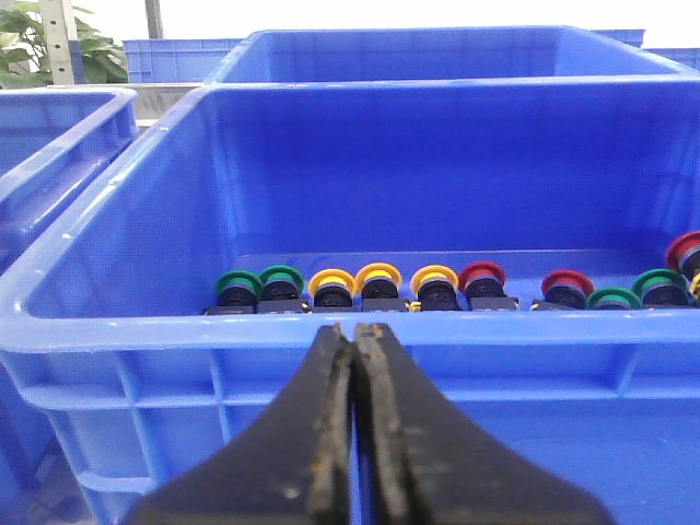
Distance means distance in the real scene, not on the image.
What is the Euclidean distance between pixel x=281, y=393 and pixel x=656, y=327? No need to be exact.
5 inches
What is the Euclidean distance between pixel x=500, y=278 and the blue crate at x=132, y=327? No need to be exact.
13 inches
What is the Euclidean distance between pixel x=56, y=385 and pixel x=167, y=345? No need to be exact.
2 inches
What is the Euclidean distance between pixel x=630, y=181 and pixel x=137, y=142? No need to be exact.
16 inches
Going by depth from the camera, is pixel x=500, y=278 the nearer one relative to the blue crate at x=132, y=327?
no
